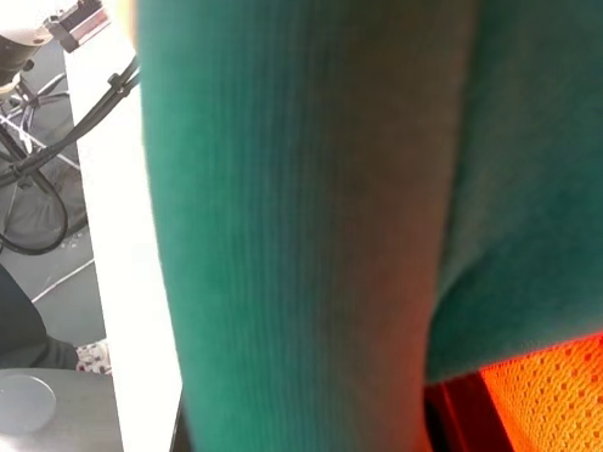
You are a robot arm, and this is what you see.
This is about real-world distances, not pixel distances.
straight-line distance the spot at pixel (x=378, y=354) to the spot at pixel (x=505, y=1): 48 mm
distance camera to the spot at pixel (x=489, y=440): 65 mm
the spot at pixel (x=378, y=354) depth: 62 mm
